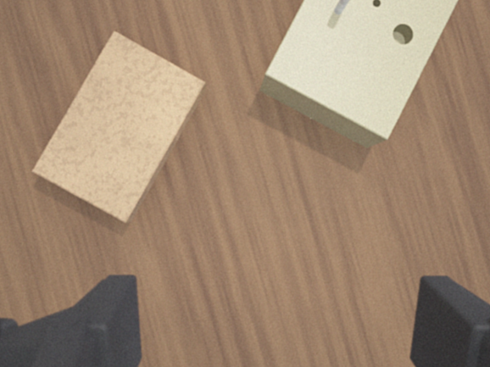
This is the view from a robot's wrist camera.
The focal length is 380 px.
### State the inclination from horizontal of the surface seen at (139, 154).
0°

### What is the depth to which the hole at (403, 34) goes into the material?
0.8 cm

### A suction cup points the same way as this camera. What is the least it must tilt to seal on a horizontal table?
5°

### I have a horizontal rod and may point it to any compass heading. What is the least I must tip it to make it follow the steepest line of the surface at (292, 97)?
90°

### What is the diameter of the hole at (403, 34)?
1.0 cm

